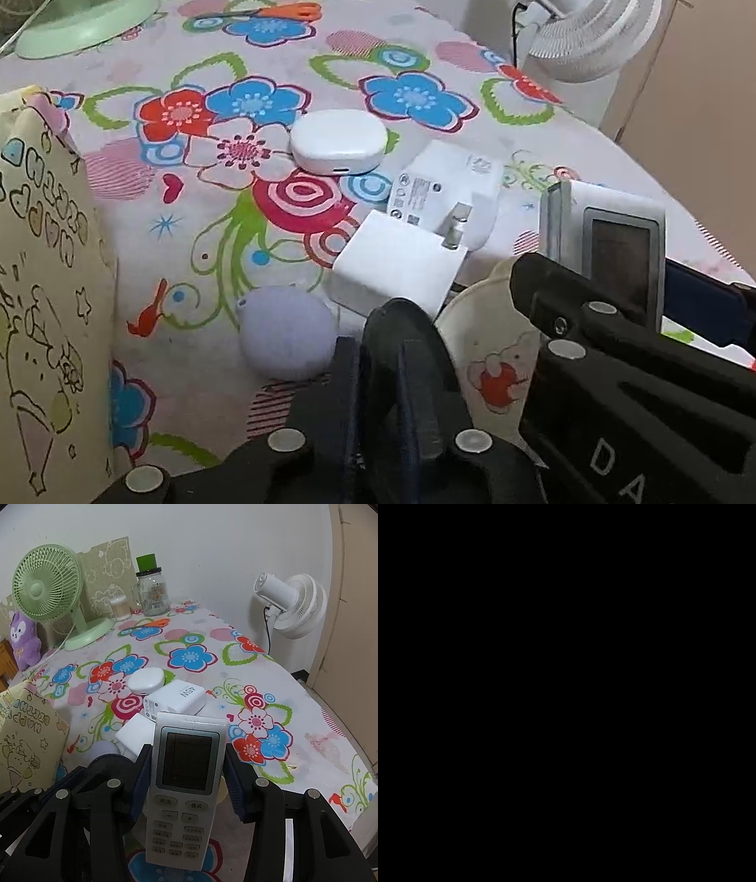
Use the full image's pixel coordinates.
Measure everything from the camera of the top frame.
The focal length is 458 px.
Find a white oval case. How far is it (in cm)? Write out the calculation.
Position in the image: (338, 143)
Opposite edges: (288, 144), (386, 140)
Span in the image = √((386 - 288)² + (144 - 140)²) = 98 px
Actual span ≈ 5.4 cm
Distance = focal length × actual span / span in the image = 458 × 5.4 / 98 = 25.2 cm
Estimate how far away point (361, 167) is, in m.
0.247
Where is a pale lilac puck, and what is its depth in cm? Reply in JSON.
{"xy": [288, 334], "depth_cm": 16.9}
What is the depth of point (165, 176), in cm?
23.7
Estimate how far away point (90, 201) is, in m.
0.161
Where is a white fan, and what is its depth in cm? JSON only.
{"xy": [586, 8], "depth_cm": 61.2}
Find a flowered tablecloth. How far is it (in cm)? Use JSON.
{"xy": [217, 188], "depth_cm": 23.4}
